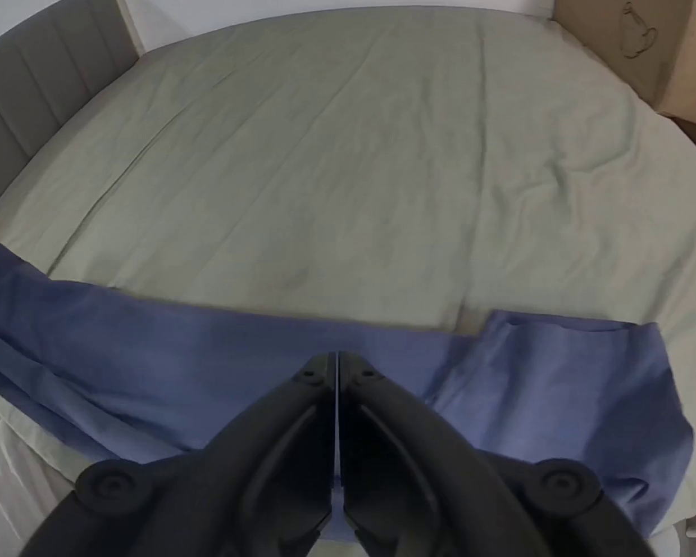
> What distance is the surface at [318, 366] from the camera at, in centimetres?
In camera coordinates, the surface at [318, 366] has a depth of 10.3 cm.
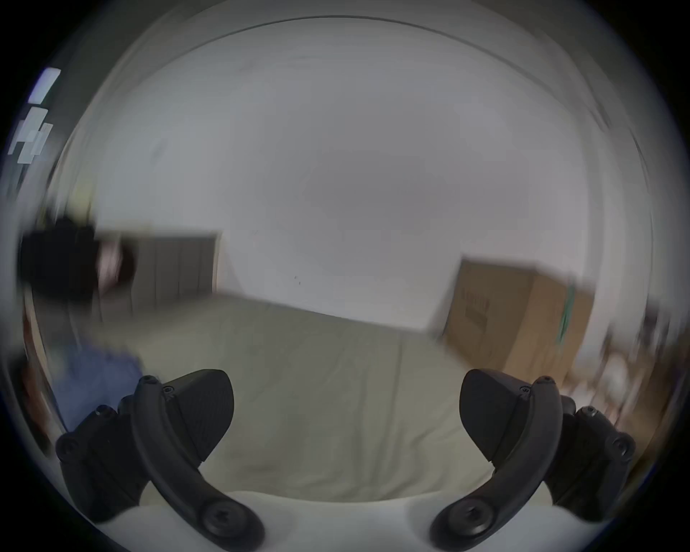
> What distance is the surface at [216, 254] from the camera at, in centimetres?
In camera coordinates, the surface at [216, 254] has a depth of 116.8 cm.
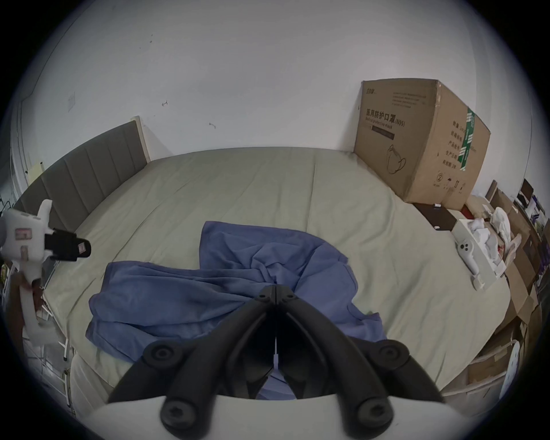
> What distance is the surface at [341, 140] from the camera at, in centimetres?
In camera coordinates, the surface at [341, 140] has a depth of 92.1 cm.
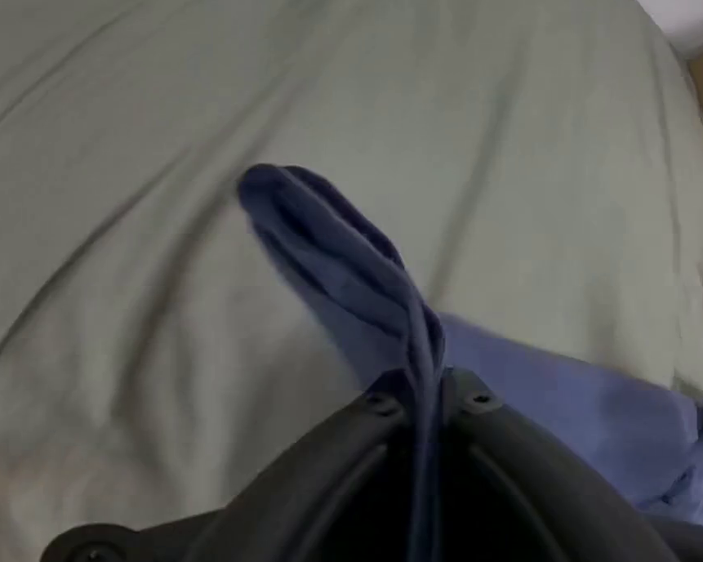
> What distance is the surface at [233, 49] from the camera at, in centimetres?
In camera coordinates, the surface at [233, 49] has a depth of 24.2 cm.
